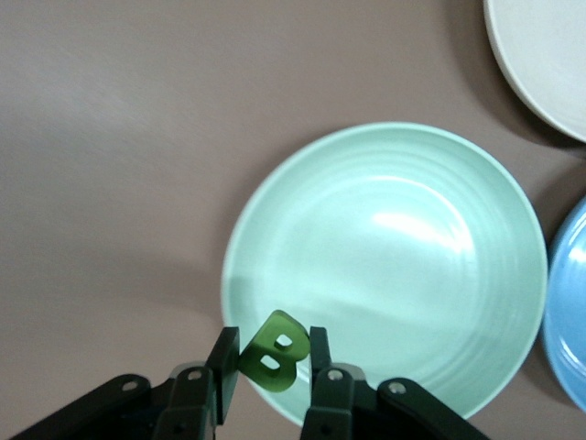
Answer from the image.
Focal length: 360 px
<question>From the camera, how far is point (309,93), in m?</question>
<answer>0.22 meters.</answer>
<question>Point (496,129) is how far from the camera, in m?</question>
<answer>0.23 meters.</answer>
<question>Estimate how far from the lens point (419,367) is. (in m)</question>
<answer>0.24 meters.</answer>
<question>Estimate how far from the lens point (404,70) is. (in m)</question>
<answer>0.22 meters.</answer>
